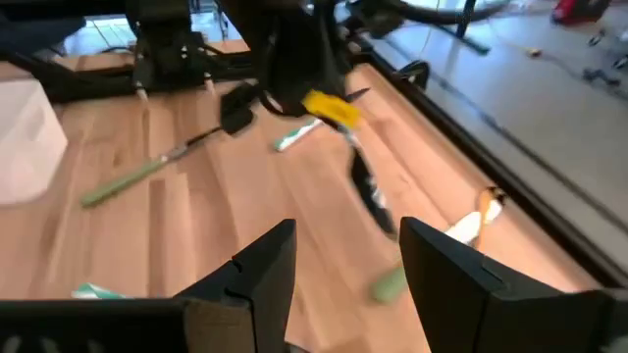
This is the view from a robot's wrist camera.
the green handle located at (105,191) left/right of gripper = left
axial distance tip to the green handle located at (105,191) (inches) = 9.5
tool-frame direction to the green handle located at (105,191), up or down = down
